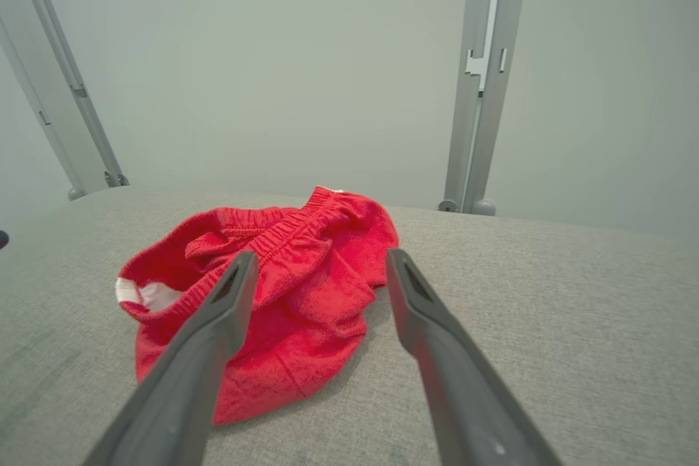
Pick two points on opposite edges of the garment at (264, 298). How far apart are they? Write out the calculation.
Real span ~ 12.7 cm
Edges: (243, 209), (290, 402)
Apparent span = sqrt((290 - 243)**2 + (402 - 209)**2) = 199 px
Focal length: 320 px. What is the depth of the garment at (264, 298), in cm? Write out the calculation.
Depth = focal length * real span / apparent span = 320 * 12.7 / 199 = 20.4 cm
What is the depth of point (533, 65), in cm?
48.2
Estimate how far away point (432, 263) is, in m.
0.277
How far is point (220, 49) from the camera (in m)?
0.664
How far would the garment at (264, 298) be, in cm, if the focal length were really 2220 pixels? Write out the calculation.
Depth = focal length * real span / apparent span = 2220 * 12.7 / 199 = 141.7 cm
